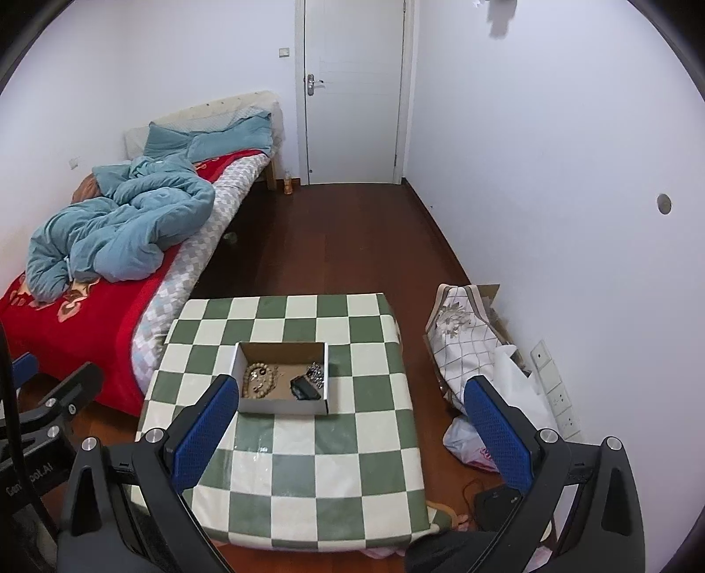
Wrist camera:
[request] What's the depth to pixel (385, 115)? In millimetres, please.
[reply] 1947
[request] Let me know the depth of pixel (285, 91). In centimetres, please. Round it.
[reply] 172
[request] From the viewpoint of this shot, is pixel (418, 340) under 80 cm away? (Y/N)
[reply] N
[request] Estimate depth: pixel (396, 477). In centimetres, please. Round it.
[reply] 40
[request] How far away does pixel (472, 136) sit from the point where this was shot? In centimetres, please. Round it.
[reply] 110
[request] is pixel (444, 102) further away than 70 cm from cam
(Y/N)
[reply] Y
